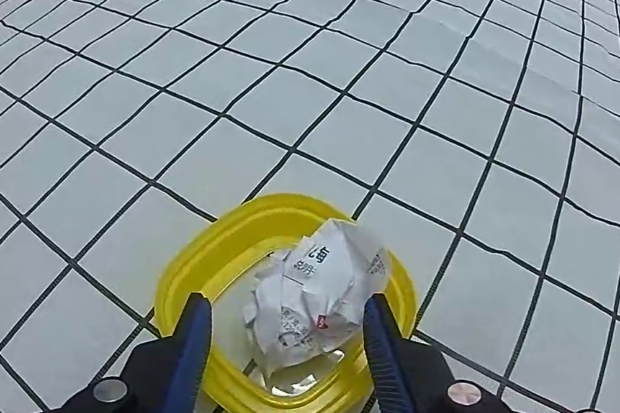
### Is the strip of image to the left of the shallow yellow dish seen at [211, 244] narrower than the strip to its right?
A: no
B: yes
B

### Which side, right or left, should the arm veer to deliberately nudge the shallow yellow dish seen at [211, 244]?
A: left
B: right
A

